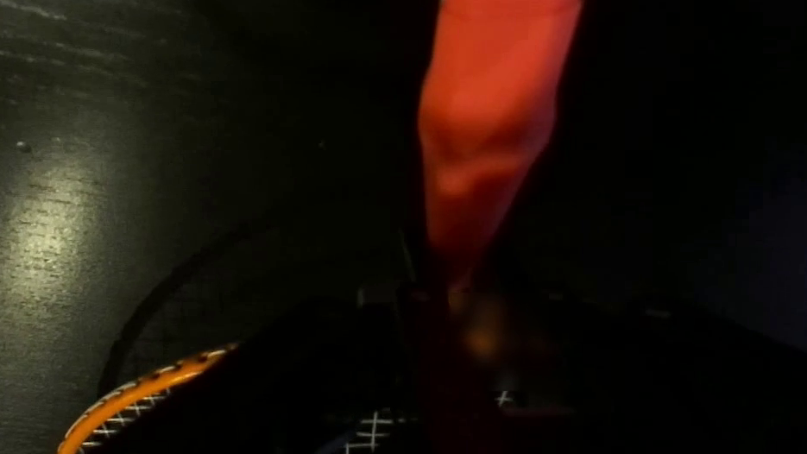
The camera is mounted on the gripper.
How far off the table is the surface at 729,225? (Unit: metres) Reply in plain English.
Its height is 0.000 m.

